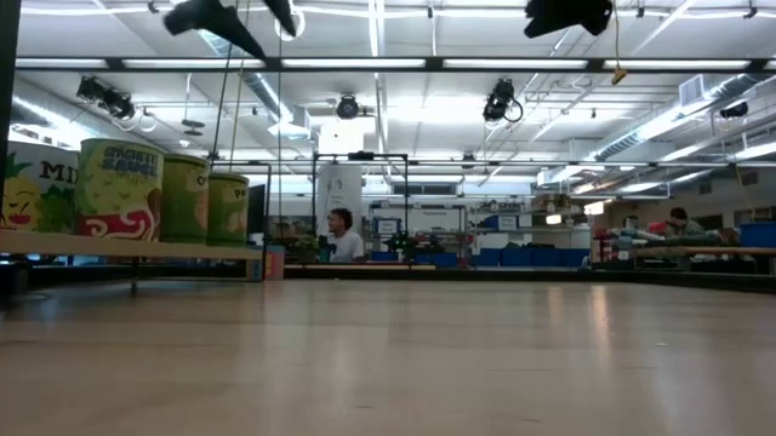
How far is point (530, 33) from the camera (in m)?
0.398
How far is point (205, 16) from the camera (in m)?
0.430
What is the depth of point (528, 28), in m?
0.399
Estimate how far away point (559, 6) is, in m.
0.395
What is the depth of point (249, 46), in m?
0.458
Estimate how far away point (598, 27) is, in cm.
42.9
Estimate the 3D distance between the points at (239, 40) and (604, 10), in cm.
40.6
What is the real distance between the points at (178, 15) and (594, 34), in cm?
46.1
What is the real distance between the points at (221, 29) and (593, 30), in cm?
41.6
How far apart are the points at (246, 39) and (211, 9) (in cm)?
4.5
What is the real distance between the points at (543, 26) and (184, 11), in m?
0.380
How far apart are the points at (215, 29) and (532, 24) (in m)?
0.342
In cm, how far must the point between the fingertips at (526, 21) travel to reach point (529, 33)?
1.7
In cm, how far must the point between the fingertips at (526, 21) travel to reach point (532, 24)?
1.8
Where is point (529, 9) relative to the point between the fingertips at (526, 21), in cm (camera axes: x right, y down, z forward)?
-0.5, -0.1, -2.0
